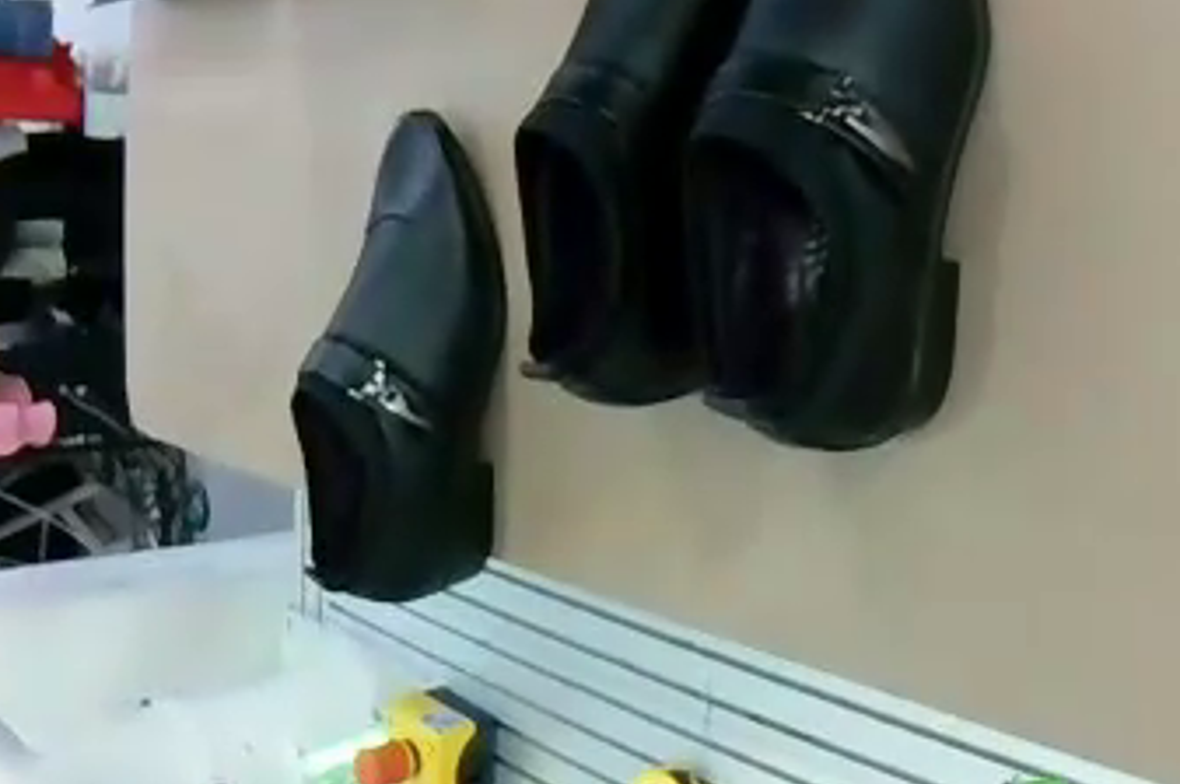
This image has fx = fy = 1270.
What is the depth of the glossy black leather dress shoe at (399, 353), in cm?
71.2
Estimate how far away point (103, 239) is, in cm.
190.6
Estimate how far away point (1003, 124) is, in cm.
46.8
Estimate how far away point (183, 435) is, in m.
1.01
